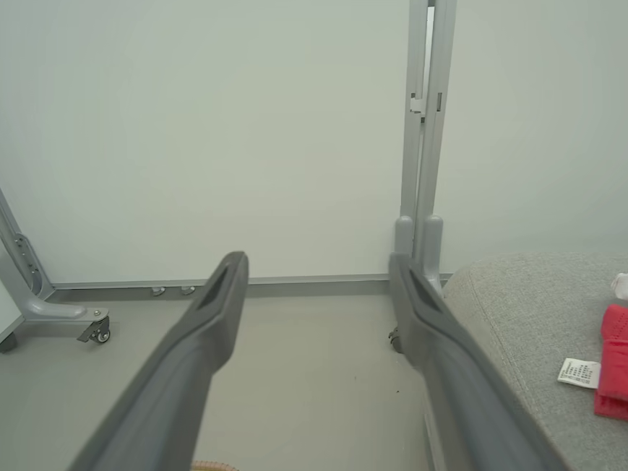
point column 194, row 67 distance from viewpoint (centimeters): 68
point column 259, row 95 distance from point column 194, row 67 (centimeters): 13
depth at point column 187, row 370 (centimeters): 7
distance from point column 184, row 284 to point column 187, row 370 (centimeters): 92
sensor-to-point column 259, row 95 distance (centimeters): 70
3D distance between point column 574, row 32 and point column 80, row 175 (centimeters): 104
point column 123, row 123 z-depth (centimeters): 74
